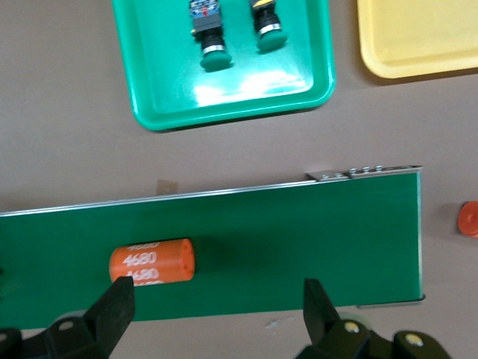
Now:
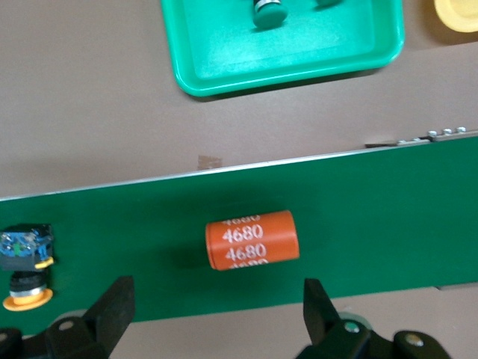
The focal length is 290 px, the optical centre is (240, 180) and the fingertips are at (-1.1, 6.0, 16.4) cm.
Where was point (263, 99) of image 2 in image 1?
[214, 132]
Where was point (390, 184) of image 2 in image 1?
[311, 215]
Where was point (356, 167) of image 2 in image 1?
[281, 200]
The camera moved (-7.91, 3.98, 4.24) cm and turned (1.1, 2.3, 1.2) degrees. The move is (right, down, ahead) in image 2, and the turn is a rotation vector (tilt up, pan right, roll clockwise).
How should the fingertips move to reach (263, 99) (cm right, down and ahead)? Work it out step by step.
In image 1: (214, 132)
Lens distortion: small
Without the rotation = (214, 132) rotated by (-1.1, -2.3, -1.2) degrees = (201, 138)
Disparity in x = 201 - 263 = -62 px
Pixels from centre = 201 - 240 = -39 px
Depth = (focal length · move right - pixels from centre · move ahead) / disparity = (290 · (-7.91) - (-39) · 4.24) / (-62) = (-2293.9 - (-165.36)) / (-62) = -2128.54 / (-62) = 34.3 cm
Right of the camera = (x - centre x) · depth / focal length = (263 - 240) · 34.3 / 290 = 2.7 cm
Down from the camera = (y - centre y) · depth / focal length = (99 - 180) · 34.3 / 290 = -9.6 cm
Offset = (right, down, depth) - fingertips = (2.7, -9.6, 34.3) - (-1.1, 6.0, 16.4) = (3.8, -15.6, 17.9) cm
Would the fingertips close on that exact spot? no
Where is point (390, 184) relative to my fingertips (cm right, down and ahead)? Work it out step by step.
In image 1: (311, 215)
Lens distortion: small
Without the rotation = (311, 215) rotated by (-1.1, -2.3, -1.2) degrees = (300, 219)
Disparity in x = 300 - 390 = -90 px
Pixels from centre = 300 - 240 = 60 px
Depth = (focal length · move right - pixels from centre · move ahead) / disparity = (290 · (-7.91) - 60 · 4.24) / (-90) = (-2293.9 - 254.4) / (-90) = -2548.3 / (-90) = 28.3 cm
Right of the camera = (x - centre x) · depth / focal length = (390 - 240) · 28.3 / 290 = 14.6 cm
Down from the camera = (y - centre y) · depth / focal length = (184 - 180) · 28.3 / 290 = 0.4 cm
Offset = (right, down, depth) - fingertips = (14.6, 0.4, 28.3) - (-1.1, 6.0, 16.4) = (15.7, -5.6, 11.9) cm
Would the fingertips close on that exact spot? no
